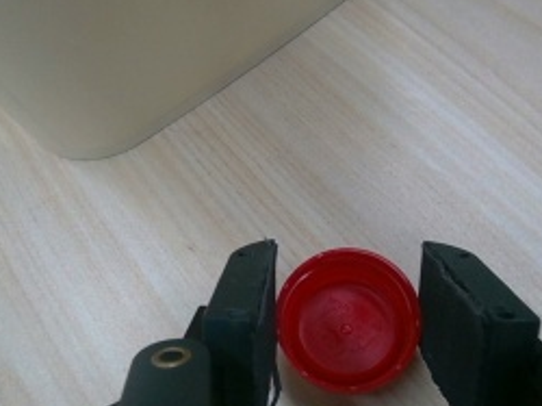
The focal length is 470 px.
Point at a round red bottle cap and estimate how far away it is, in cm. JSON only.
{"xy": [347, 296], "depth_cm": 9.5}
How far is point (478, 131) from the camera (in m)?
0.138
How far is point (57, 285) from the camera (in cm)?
12.8
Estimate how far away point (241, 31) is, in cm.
13.8
